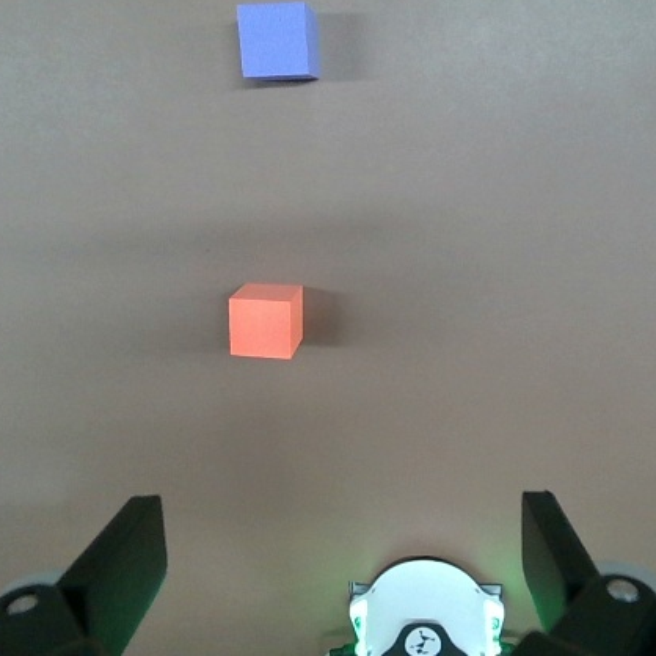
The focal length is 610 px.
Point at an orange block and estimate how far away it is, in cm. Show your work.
Pixel: (266, 311)
Edge pixels: (229, 321), (302, 321)
Apparent size = 302 − 229 = 73 px
Real size ≈ 7.1 cm
Distance = focal length × real size ÷ apparent size = 610 × 7.1 ÷ 73 = 59.3 cm
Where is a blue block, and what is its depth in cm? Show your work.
Pixel: (276, 29)
Edge pixels: (240, 43), (317, 40)
Apparent size = √((317 − 240)² + (43 − 40)²) = 77 px
Real size ≈ 6.7 cm
Distance = focal length × real size ÷ apparent size = 610 × 6.7 ÷ 77 = 53.1 cm
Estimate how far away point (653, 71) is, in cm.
57.1
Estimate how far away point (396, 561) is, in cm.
74.1
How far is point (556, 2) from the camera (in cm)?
56.1
